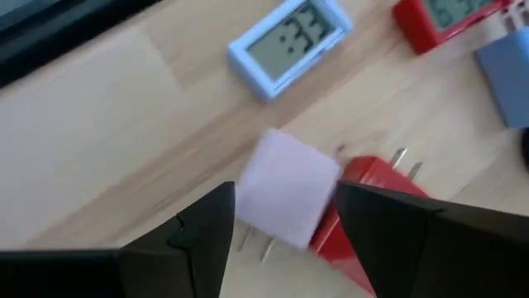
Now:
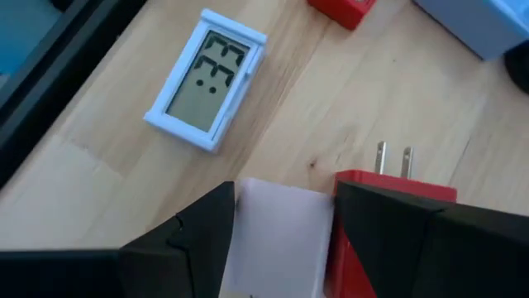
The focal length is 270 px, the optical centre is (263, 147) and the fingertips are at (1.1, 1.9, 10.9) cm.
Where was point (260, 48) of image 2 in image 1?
[343, 33]
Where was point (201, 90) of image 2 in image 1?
[281, 45]
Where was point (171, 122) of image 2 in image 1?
[248, 59]
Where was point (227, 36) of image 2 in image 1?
[321, 9]
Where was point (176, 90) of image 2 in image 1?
[262, 35]
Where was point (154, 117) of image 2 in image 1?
[237, 48]
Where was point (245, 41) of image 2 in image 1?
[334, 21]
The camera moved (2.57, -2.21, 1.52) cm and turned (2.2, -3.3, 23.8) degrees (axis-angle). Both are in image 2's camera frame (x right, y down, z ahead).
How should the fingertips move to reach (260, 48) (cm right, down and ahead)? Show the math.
In image 1: (343, 33)
Lens distortion: small
Corrected for the turn = (343, 33) rotated by (-2.2, 3.3, -23.8) degrees = (307, 18)
Disparity in x = 307 − 260 = 47 px
Pixels from centre = 307 − 263 = 44 px
Depth = (focal length × move right − pixels from centre × move ahead) / disparity = (270 × 2.57 − 44 × 1.52) / 47 = (693.9 − 66.88) / 47 = 627.02 / 47 = 13.3 cm
Right of the camera = (x − centre x) × depth / focal length = (260 − 263) × 13.3 / 270 = -0.1 cm
Down from the camera = (y − centre y) × depth / focal length = (48 − 147) × 13.3 / 270 = -4.9 cm
From the fingertips = (right, down, depth) − fingertips = (-0.1, -4.9, 13.3) − (1.1, 1.9, 10.9) = (-1.2, -6.8, 2.4) cm
If I closed now, would that point be between the fingertips? no
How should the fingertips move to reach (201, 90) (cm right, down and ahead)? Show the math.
In image 1: (281, 45)
Lens distortion: small
Corrected for the turn = (281, 45) rotated by (-2.2, 3.3, -23.8) degrees = (256, 55)
Disparity in x = 256 − 201 = 55 px
Pixels from centre = 256 − 263 = -7 px
Depth = (focal length × move right − pixels from centre × move ahead) / disparity = (270 × 2.57 − (-7) × 1.52) / 55 = (693.9 − (-10.64)) / 55 = 704.54 / 55 = 12.8 cm
Right of the camera = (x − centre x) × depth / focal length = (201 − 263) × 12.8 / 270 = -2.9 cm
Down from the camera = (y − centre y) × depth / focal length = (90 − 147) × 12.8 / 270 = -2.7 cm
From the fingertips = (right, down, depth) − fingertips = (-2.9, -2.7, 12.8) − (1.1, 1.9, 10.9) = (-4.0, -4.6, 1.9) cm
If I closed now, would that point be between the fingertips? no
